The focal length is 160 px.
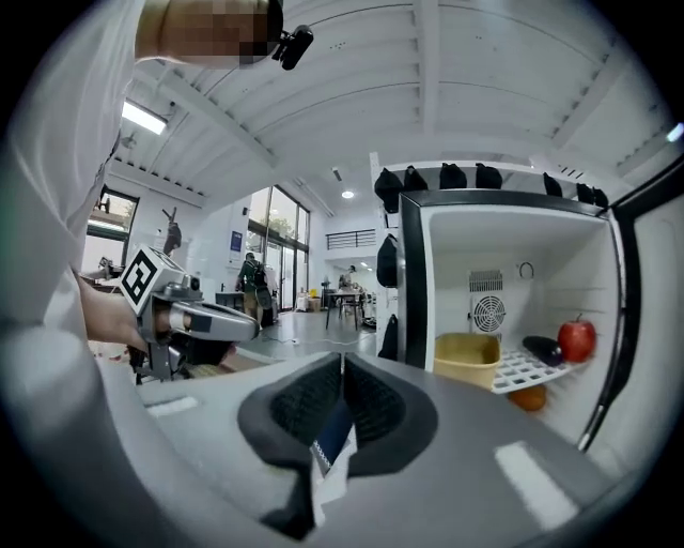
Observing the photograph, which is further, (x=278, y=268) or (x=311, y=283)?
(x=311, y=283)

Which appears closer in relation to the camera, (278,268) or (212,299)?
(212,299)

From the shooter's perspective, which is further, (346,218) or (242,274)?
(346,218)

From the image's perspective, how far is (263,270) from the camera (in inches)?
111.16

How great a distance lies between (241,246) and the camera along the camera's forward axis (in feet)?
11.271

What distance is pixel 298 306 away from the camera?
5361 mm

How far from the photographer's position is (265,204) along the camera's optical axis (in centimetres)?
432.5

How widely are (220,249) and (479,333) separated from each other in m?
3.992

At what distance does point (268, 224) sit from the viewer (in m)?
4.505

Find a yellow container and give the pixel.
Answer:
[466, 360]

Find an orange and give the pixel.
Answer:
(525,398)

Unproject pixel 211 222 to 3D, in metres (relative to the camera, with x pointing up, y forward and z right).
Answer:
(1.068, 2.728, -2.745)

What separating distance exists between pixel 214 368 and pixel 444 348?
7.867 feet

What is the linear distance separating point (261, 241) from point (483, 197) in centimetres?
491.7

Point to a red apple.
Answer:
(577, 338)

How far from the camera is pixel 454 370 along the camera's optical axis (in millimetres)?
178

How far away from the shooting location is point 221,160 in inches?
68.47

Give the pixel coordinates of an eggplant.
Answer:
[543, 350]

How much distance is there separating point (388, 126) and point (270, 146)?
4.867 feet

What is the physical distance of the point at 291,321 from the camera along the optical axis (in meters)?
3.827

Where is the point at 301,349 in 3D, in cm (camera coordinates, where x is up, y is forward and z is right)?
(-109.1, 215.8, -59.2)

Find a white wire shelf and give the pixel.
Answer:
(523, 370)
